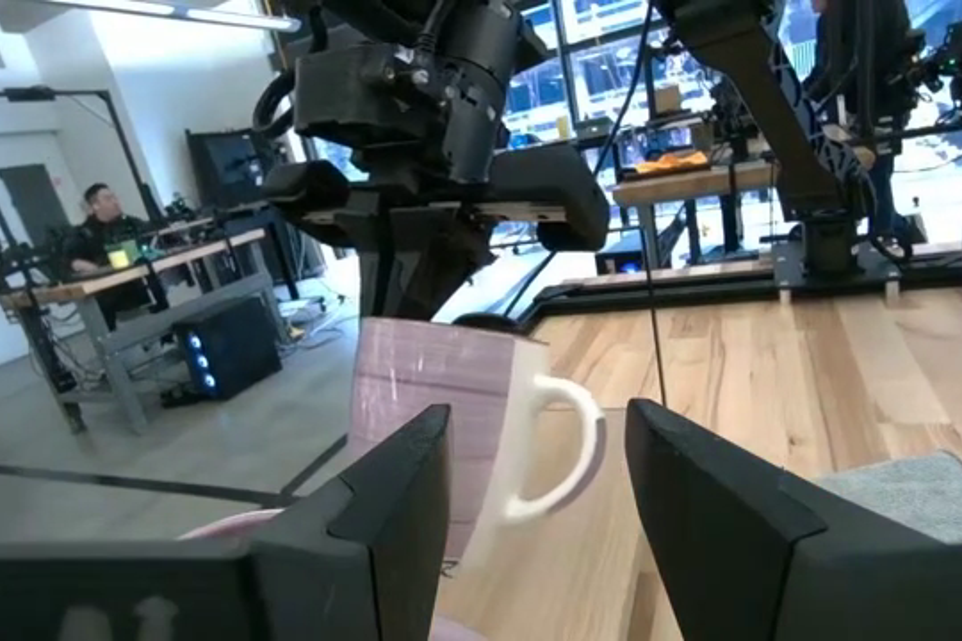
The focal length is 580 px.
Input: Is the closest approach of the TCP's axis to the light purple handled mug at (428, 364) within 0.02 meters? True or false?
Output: False
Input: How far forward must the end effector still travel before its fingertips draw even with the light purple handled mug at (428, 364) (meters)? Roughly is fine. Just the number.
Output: 0.10
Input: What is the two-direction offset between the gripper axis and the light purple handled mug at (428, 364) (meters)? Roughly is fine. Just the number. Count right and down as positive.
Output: -0.03, 0.03
